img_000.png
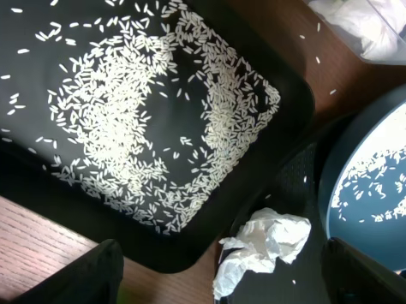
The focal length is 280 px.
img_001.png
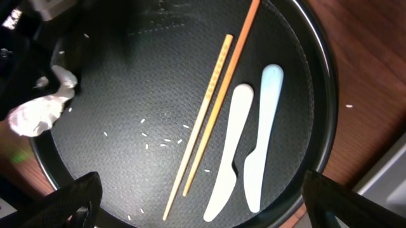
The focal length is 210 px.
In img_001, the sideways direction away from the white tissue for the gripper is right.
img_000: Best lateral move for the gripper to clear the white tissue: left.
